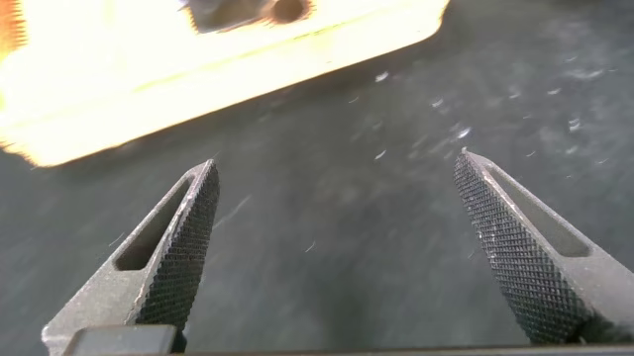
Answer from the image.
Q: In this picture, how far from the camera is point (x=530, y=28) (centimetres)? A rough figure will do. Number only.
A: 32
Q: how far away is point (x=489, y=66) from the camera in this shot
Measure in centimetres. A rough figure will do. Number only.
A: 31
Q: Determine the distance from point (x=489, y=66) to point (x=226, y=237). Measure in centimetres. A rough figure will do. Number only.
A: 29
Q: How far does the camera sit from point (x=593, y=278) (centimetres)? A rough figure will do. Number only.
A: 7
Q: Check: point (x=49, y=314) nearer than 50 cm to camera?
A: Yes
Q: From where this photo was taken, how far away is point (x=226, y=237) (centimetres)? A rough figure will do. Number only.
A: 26
